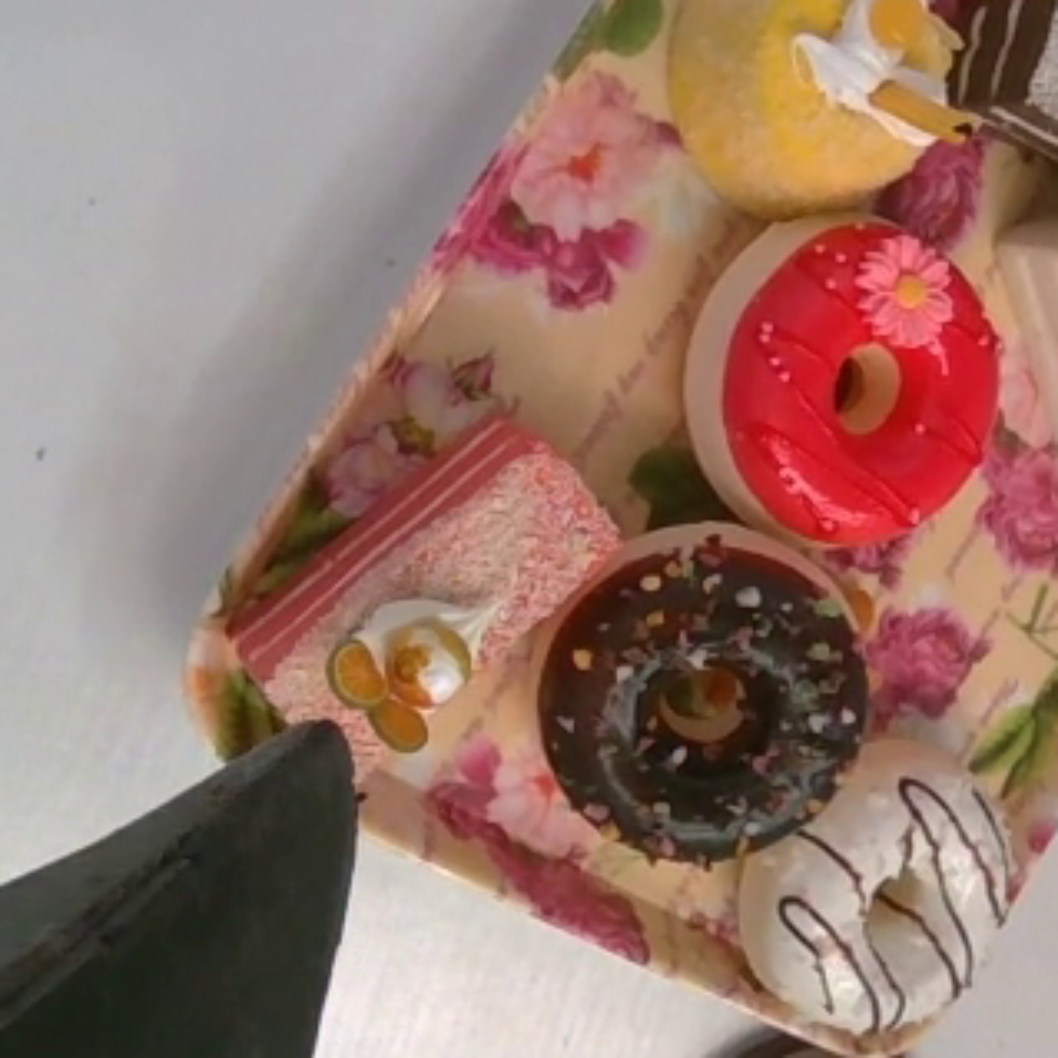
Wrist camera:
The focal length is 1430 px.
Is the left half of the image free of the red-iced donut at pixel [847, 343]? yes
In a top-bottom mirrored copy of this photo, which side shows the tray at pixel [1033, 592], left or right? right
